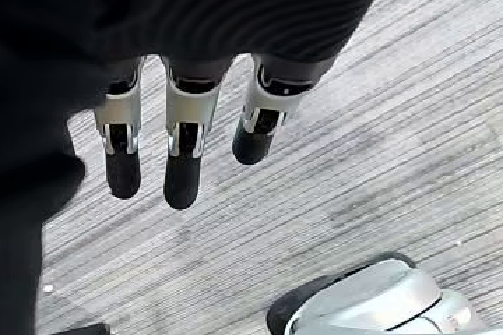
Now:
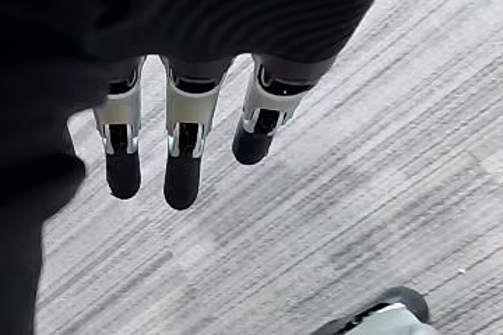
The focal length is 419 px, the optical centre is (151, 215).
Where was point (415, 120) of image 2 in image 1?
[441, 85]
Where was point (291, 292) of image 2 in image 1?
[285, 244]
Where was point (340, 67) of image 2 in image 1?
[368, 21]
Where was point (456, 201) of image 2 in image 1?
[465, 173]
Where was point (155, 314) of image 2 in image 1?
[146, 251]
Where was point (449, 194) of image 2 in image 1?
[460, 165]
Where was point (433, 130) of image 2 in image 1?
[457, 97]
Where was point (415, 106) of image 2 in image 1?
[444, 71]
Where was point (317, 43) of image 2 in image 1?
on the gripper
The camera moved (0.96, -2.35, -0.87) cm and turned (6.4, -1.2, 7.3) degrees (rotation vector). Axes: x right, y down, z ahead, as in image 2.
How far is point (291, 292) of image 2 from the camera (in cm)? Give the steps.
In image 1: (285, 244)
Lens distortion: small
With the camera's turn undone = (285, 244) rotated by (-6.4, 1.2, -7.3) degrees = (302, 274)
Disparity in y = 274 - 292 = -18 px
Pixels from centre = 274 - 215 = 59 px
Depth = (focal length × move down - pixels from centre × move ahead) / disparity = (419 × (-2.35) - 59 × (-0.87)) / (-18) = (-984.65 - (-51.33)) / (-18) = -933.32 / (-18) = 51.9 cm
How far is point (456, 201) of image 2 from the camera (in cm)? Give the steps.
In image 1: (465, 173)
Lens distortion: small
With the camera's turn undone = (465, 173) rotated by (-6.4, 1.2, -7.3) degrees = (471, 179)
Disparity in y = 179 - 201 = -22 px
Pixels from centre = 179 - 215 = -36 px
Depth = (focal length × move down - pixels from centre × move ahead) / disparity = (419 × (-2.35) - (-36) × (-0.87)) / (-22) = (-984.65 - 31.32) / (-22) = -1015.97 / (-22) = 46.2 cm
